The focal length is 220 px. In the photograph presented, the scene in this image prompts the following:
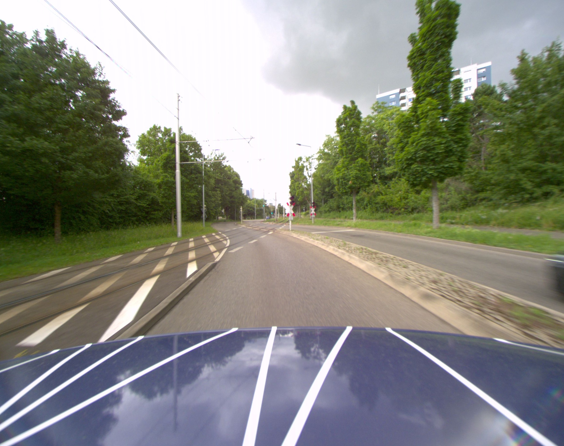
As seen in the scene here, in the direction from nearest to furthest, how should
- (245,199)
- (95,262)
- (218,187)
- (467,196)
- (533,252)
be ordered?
1. (533,252)
2. (95,262)
3. (467,196)
4. (218,187)
5. (245,199)

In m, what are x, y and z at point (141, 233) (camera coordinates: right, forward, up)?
(-10.86, 16.77, -0.76)

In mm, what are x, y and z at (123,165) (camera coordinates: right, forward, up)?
(-9040, 12233, 3288)

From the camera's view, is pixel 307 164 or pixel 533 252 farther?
pixel 307 164

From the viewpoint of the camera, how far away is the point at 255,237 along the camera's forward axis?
1637cm

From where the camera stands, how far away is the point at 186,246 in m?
12.6

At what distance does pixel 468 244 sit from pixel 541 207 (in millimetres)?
8069

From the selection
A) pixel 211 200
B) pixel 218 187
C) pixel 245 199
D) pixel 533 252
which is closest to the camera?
pixel 533 252

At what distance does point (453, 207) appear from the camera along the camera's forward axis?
17857mm

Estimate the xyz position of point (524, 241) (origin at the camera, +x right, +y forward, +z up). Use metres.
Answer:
(8.10, 7.75, -0.62)

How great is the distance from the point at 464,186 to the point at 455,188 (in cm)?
59

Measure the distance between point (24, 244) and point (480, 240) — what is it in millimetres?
21083

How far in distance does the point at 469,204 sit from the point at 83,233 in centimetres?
2965

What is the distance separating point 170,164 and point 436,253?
68.7 ft

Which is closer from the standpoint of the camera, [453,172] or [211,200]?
[453,172]

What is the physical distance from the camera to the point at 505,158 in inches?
528

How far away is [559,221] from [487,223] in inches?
141

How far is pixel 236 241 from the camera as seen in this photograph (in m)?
14.4

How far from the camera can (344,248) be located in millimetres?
8927

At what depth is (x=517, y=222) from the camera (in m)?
12.1

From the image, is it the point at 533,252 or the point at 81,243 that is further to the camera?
the point at 81,243

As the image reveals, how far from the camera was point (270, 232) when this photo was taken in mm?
21081

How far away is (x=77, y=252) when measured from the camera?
983 cm
